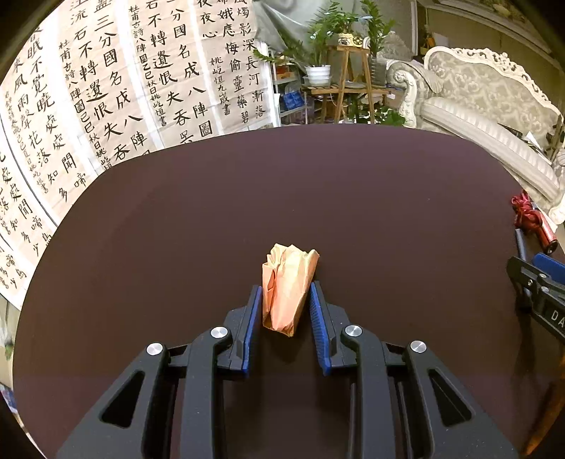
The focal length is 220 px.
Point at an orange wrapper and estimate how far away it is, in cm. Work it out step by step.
Pixel: (289, 268)
Opposite edges: (269, 328), (295, 246)
Size in the image = sqrt((295 - 269)^2 + (328 - 246)^2) = 86 px
True size: about 4.9 cm
Depth = focal length * true size / size in the image = 220 * 4.9 / 86 = 12.5 cm
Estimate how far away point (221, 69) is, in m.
0.724
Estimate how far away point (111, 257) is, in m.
0.167
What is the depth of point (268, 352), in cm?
10.8
